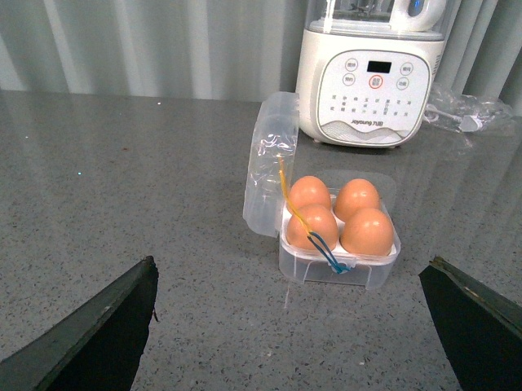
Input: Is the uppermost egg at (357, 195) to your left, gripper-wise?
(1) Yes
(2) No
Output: (2) No
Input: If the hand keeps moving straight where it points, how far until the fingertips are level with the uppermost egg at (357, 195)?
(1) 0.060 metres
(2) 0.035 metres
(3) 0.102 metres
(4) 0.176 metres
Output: (4) 0.176 metres
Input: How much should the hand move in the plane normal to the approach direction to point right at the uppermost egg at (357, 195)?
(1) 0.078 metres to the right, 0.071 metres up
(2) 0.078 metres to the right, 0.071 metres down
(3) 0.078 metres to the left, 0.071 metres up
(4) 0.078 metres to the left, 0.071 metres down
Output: (2) 0.078 metres to the right, 0.071 metres down
